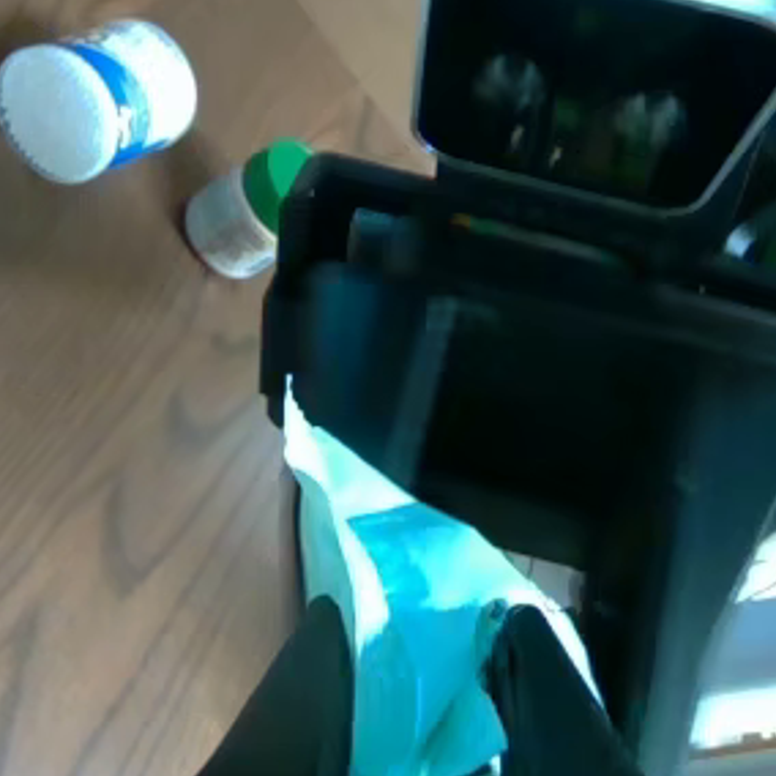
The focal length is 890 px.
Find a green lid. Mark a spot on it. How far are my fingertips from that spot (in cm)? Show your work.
Where the fingertips would meet: pixel (424, 654), depth ~ 9.5 cm
Green lid: pixel (271, 170), depth ~ 55.4 cm
Ahead = object depth - fingertip depth = 55.4 - 9.5 = 45.9 cm
Right of the fingertips ~ -10.0 cm
Down from the fingertips ~ -13.9 cm
Straight-line distance = sqrt(ahead**2 + right**2 + down**2) = sqrt(45.9**2 + (-10.0)**2 + (-13.9)**2) = 49.0 cm
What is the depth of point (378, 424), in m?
0.128
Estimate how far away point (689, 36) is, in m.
0.100
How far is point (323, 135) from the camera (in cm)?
79.1
